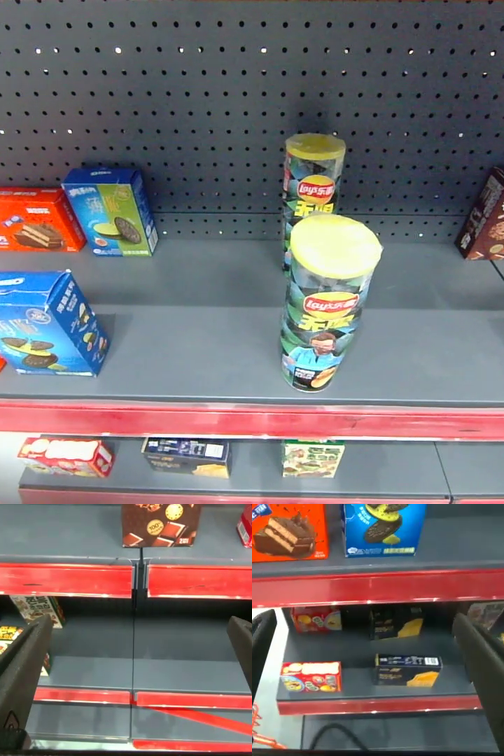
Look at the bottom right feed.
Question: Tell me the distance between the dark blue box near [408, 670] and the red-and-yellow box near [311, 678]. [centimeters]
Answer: 24.5 cm.

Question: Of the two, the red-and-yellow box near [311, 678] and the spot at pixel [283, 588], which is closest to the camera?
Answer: The spot at pixel [283, 588].

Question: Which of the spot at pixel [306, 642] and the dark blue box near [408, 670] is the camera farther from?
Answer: The spot at pixel [306, 642].

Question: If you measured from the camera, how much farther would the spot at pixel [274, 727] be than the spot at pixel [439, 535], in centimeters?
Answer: 57.7 cm.

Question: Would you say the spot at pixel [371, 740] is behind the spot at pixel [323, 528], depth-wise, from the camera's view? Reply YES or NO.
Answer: YES.

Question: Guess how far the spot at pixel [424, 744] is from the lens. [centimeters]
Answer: 92.3 cm.

